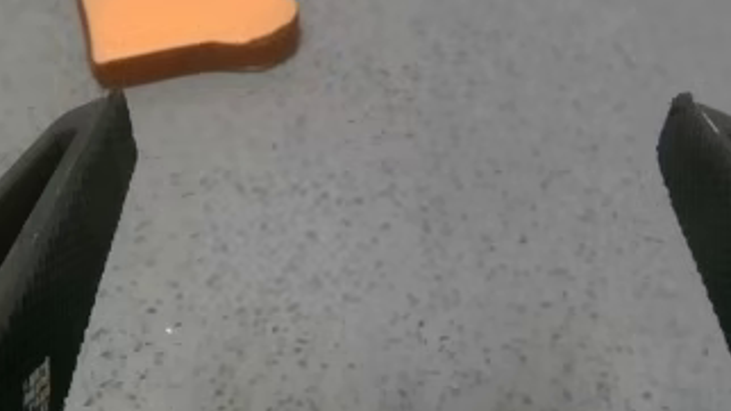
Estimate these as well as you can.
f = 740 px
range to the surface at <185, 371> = 28.9 centimetres
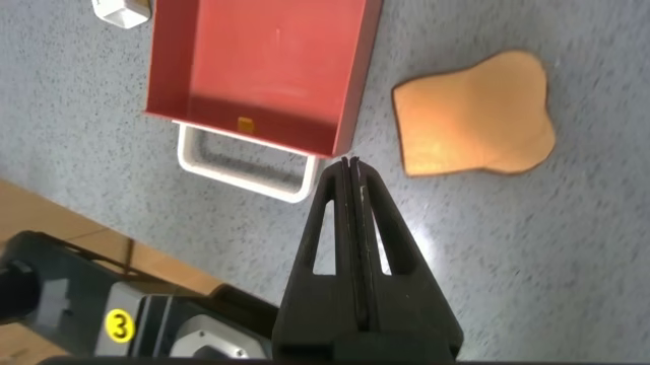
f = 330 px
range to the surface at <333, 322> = 6.5 centimetres
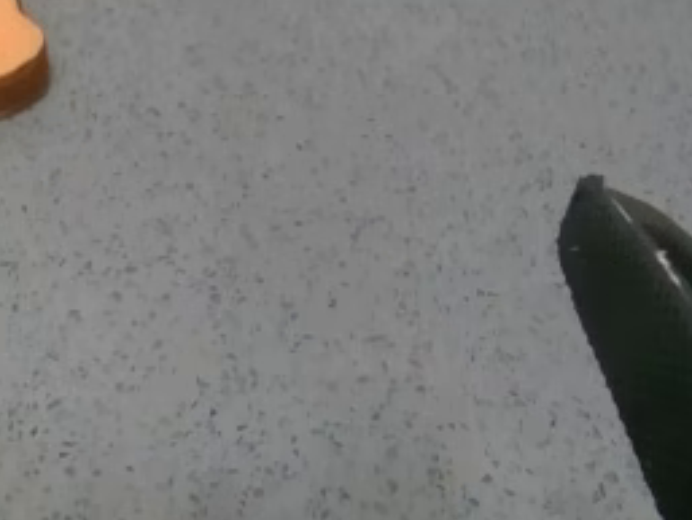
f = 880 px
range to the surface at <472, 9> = 48.9 centimetres
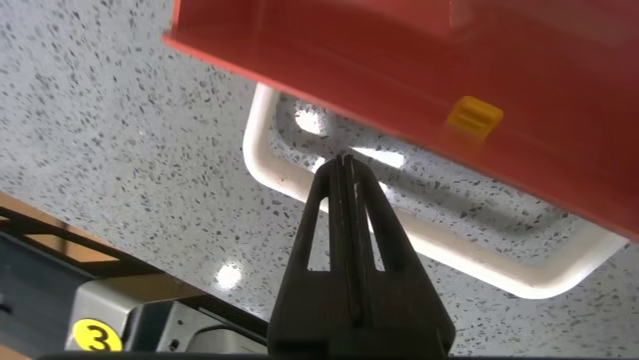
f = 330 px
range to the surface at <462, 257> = 13.8 centimetres
